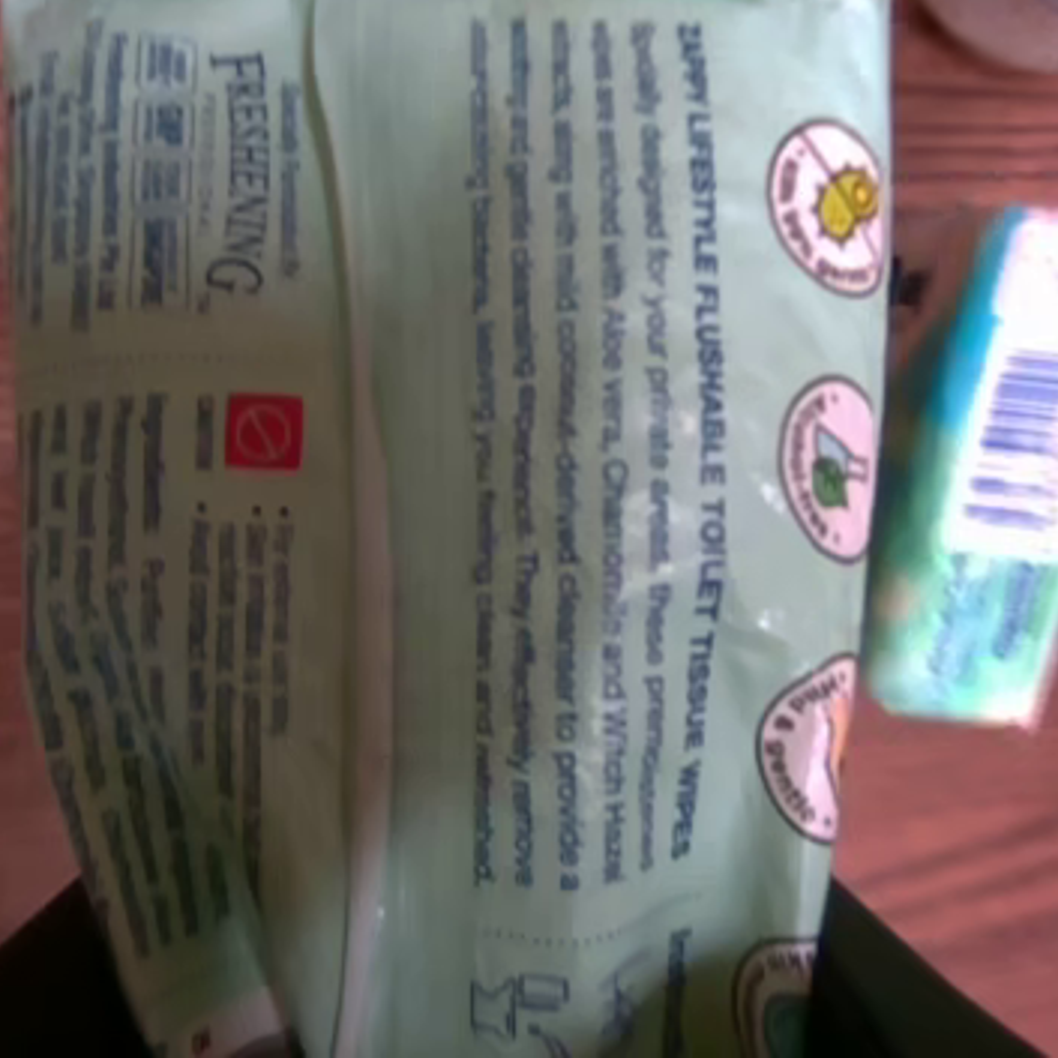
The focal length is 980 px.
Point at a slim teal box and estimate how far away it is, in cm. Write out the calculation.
Position in the image: (1017, 373)
Edges: (995, 723), (1041, 210)
Apparent size = √((1041 - 995)² + (723 - 210)²) = 515 px
Physical size ≈ 7.4 cm
Depth = focal length · physical size / apparent size = 980 · 7.4 / 515 = 14.1 cm
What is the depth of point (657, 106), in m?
0.069
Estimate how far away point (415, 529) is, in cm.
6.7
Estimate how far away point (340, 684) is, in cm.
6.6
